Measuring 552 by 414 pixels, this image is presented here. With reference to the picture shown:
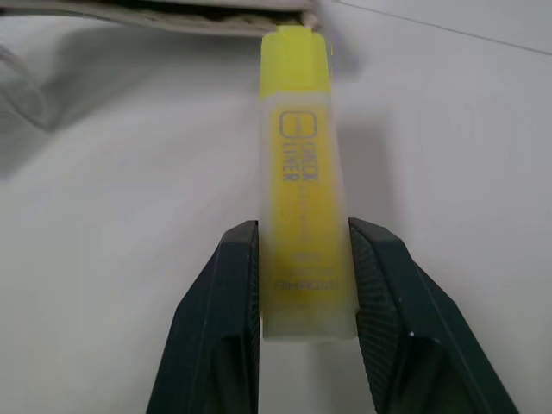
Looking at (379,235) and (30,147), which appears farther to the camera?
(30,147)

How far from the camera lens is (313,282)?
8.1 cm

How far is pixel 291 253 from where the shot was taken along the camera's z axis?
0.275 ft

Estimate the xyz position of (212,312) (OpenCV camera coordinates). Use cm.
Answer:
(-1.1, 1.9, 6.2)

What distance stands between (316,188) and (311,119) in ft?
0.083

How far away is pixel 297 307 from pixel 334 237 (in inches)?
0.77

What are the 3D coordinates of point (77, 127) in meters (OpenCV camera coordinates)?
(-0.111, -0.045, 0.192)

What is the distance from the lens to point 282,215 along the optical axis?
8.9cm

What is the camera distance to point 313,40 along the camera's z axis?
0.124 metres

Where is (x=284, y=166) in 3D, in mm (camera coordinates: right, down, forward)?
(4, -11, 96)

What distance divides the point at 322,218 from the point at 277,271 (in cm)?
1.8

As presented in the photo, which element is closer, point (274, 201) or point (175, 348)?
point (175, 348)

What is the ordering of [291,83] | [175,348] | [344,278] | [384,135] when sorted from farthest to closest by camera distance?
[384,135], [291,83], [344,278], [175,348]

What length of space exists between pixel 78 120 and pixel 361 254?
0.187 meters

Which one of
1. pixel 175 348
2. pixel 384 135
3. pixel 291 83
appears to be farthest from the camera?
pixel 384 135

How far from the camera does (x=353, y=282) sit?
0.265 feet

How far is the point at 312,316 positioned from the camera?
0.256 feet

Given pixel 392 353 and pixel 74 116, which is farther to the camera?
pixel 74 116

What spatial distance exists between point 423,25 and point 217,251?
220 millimetres

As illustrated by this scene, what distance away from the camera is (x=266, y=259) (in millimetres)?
84

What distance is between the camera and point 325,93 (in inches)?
4.40

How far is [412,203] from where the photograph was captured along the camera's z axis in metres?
0.133

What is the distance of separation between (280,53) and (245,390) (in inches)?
4.17
